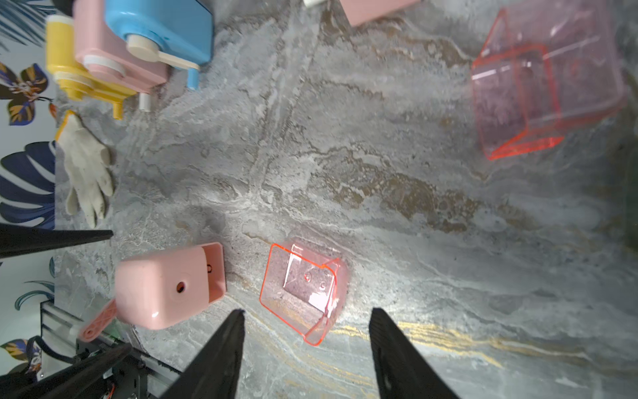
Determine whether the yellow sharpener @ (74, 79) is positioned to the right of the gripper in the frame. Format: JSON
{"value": false}
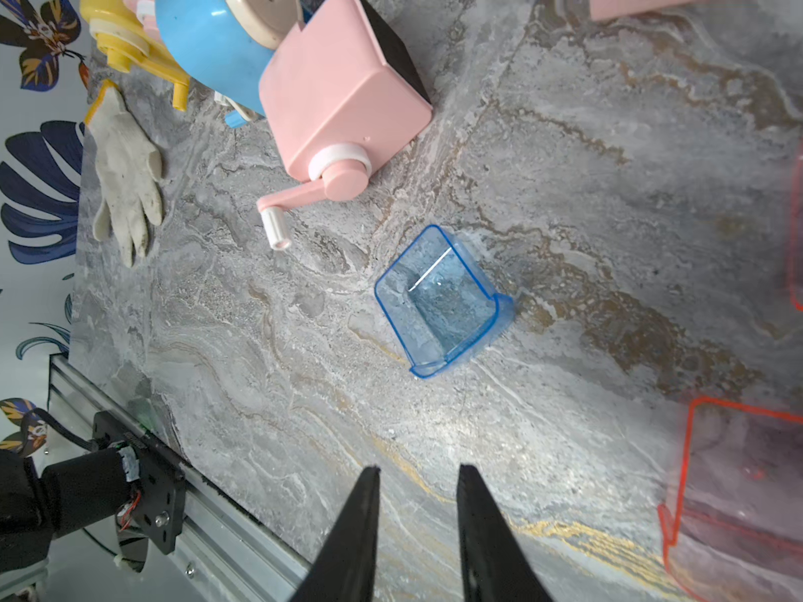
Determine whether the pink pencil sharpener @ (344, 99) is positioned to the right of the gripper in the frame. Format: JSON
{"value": false}
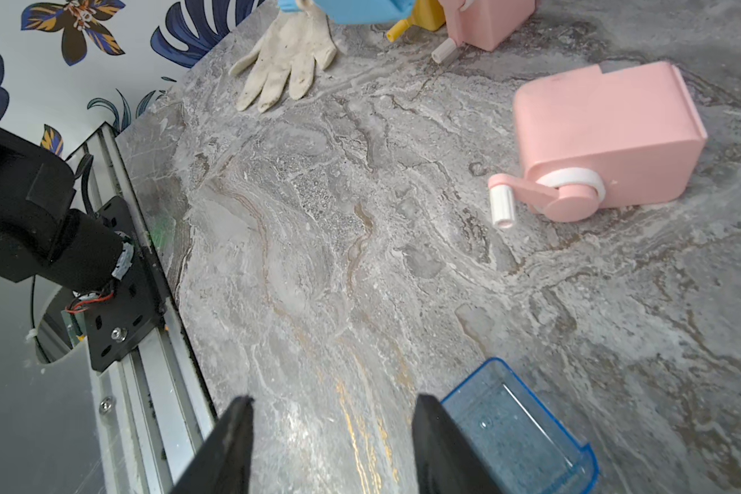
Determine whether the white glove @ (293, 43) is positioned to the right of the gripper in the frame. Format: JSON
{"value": false}
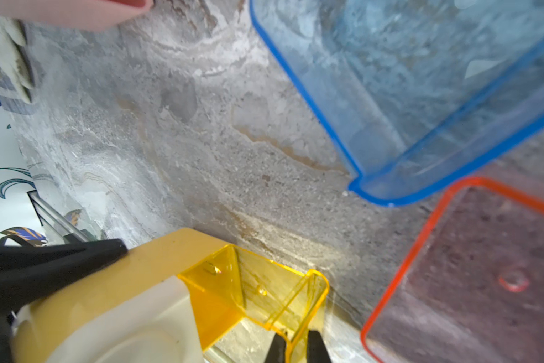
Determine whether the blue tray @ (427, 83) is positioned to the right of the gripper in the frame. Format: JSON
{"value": true}
